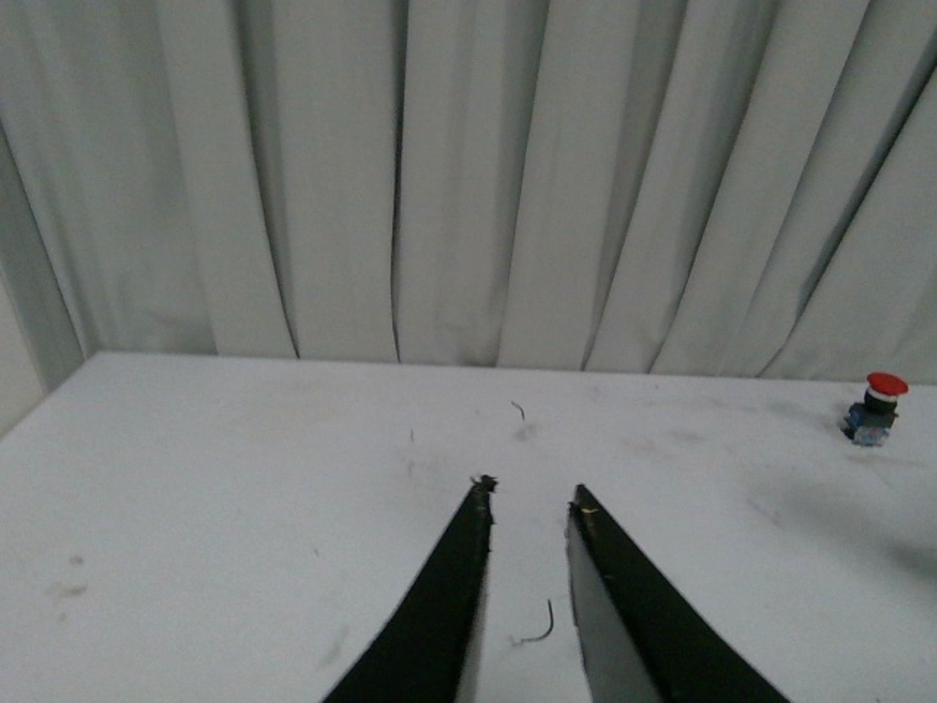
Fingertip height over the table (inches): 12.3
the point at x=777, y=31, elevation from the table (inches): 15.1
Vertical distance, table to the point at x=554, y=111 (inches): 12.1
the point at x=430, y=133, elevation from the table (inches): 11.0
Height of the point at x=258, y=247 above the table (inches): 6.2
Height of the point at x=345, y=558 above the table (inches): 0.0
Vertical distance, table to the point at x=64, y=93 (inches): 11.7
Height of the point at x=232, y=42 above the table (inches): 13.7
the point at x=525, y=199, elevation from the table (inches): 8.8
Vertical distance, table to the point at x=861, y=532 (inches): 0.0
